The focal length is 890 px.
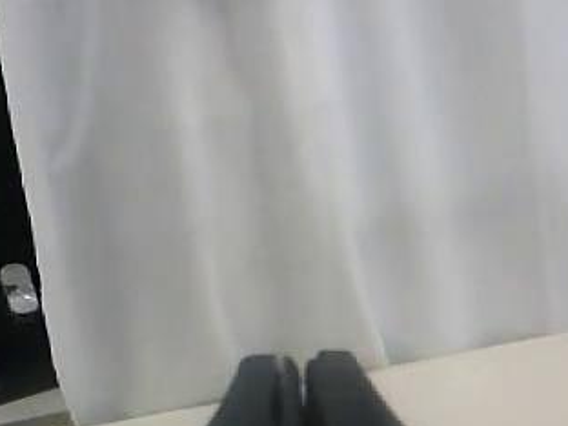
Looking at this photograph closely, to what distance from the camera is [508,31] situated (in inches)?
25.07

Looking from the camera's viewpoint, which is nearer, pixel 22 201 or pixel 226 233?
pixel 226 233

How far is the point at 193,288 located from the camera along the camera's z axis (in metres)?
0.669

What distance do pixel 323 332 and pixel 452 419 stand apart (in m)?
0.127

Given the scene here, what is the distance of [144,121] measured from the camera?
634mm

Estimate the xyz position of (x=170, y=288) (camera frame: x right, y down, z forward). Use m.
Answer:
(-0.085, 0.057, 0.670)

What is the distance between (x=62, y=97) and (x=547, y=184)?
359 mm

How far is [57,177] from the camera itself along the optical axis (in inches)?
25.68

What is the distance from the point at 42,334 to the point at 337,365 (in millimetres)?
772

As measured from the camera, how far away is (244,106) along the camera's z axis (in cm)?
62.8

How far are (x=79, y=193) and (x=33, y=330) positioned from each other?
0.786 feet

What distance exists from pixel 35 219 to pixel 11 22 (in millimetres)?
141

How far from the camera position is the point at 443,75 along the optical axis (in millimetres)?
644

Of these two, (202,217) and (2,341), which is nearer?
(202,217)

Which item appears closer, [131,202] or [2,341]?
[131,202]

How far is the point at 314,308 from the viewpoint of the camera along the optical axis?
26.64 inches

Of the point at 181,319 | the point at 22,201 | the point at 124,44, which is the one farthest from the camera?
the point at 22,201

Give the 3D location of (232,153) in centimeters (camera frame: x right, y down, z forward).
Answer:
(-3.7, -4.2, 63.8)

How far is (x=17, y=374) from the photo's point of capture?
0.835 metres

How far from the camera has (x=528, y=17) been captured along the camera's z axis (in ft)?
2.082

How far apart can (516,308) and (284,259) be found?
0.614 ft

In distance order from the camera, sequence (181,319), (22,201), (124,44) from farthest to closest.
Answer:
(22,201) > (181,319) > (124,44)

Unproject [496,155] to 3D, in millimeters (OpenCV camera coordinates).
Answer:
(157, -42, 661)
